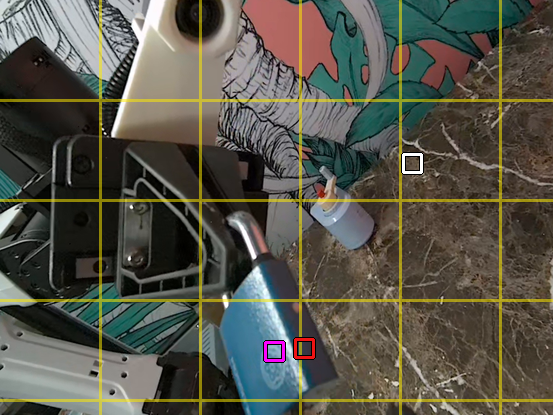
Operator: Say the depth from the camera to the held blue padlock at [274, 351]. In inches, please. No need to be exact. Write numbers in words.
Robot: Four inches
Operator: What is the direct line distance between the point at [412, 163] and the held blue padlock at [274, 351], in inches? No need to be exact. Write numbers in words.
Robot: Twenty-two inches
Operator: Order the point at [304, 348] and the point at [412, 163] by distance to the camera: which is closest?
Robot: The point at [304, 348]
